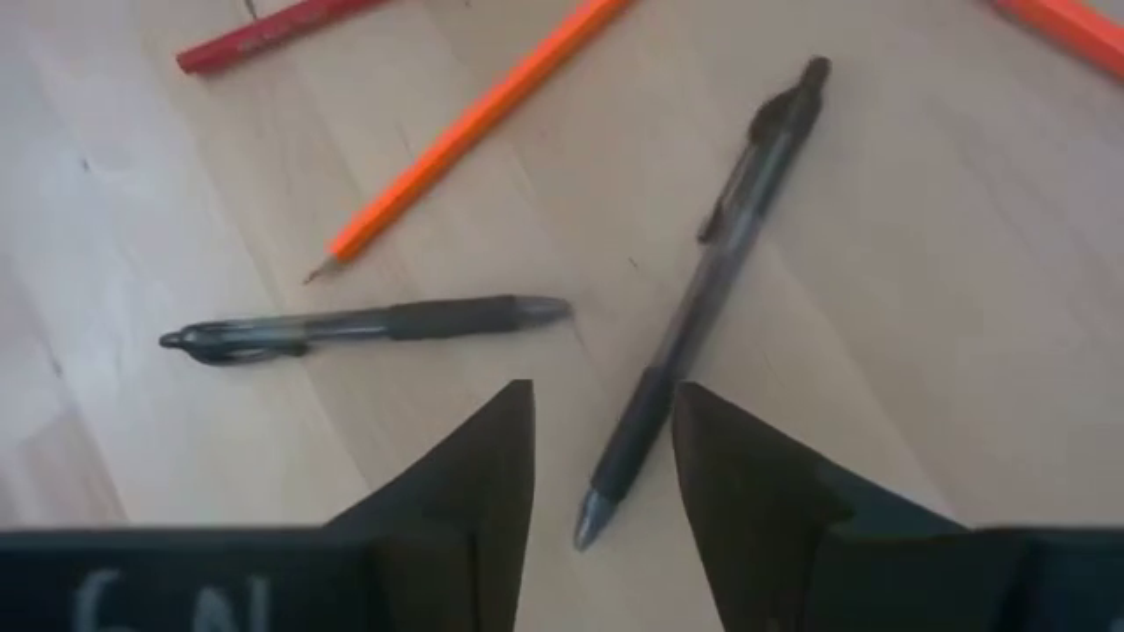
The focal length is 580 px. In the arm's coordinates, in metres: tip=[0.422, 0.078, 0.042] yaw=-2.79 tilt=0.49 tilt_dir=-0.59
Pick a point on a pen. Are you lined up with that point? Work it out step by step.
Pen: pixel (705, 288)
Going straight down, the gripper lands at: (652, 389)
Error right in the picture ≈ 0.013 m
Error up in the picture ≈ 0.026 m
Picture right, in the arm's axes = (cos(yaw), sin(yaw)) = (cos(-2.79), sin(-2.79)) = (-0.939, -0.344)
Picture up, in the arm's axes = (-sin(yaw), cos(yaw)) = (0.344, -0.939)
Move = error right × picture right + error up × picture up = 0.013 × (-0.939, -0.344) + 0.026 × (0.344, -0.939) = (-0.003, -0.029) m
New position = tip + move = (0.422, 0.078) + (-0.003, -0.029) = (0.419, 0.049) m
Length of the move = √((-0.003)² + (-0.029)²) = 0.029 m
Lined up (within 0.02 m)? 0.029 ≥ 0.02, so no
